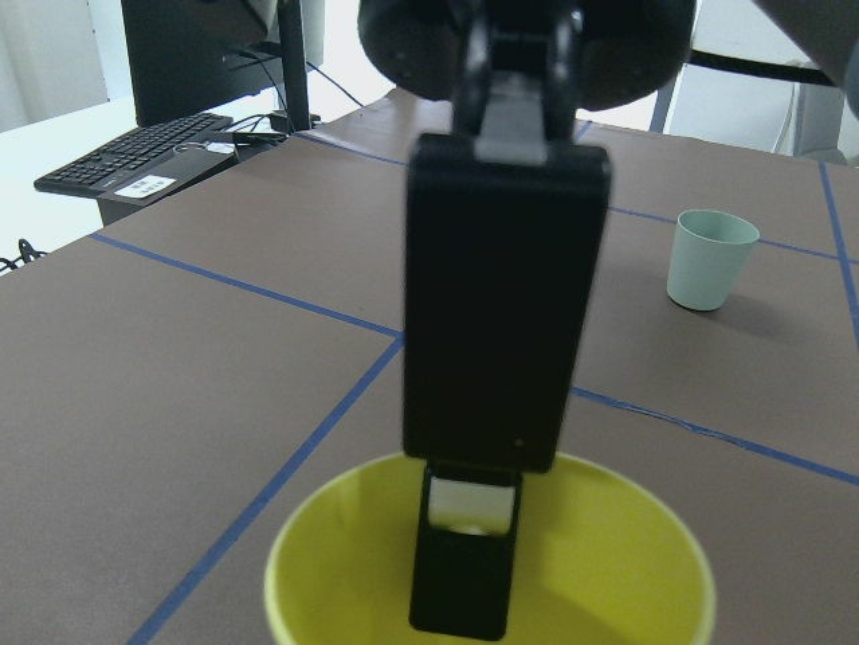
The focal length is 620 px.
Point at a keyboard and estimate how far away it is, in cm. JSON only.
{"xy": [141, 148], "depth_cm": 109.9}
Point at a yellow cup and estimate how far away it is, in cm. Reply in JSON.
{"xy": [610, 570], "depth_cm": 15.4}
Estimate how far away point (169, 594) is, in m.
0.36
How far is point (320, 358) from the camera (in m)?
0.54
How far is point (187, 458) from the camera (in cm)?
44.3
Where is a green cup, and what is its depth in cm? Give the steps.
Location: (714, 241)
Edges: (680, 304), (725, 214)
Span in pixels = √((725 - 680)² + (304 - 214)²) = 101 px
Actual span ≈ 10.3 cm
Distance = focal length × actual span / span in pixels = 620 × 10.3 / 101 = 63.2 cm
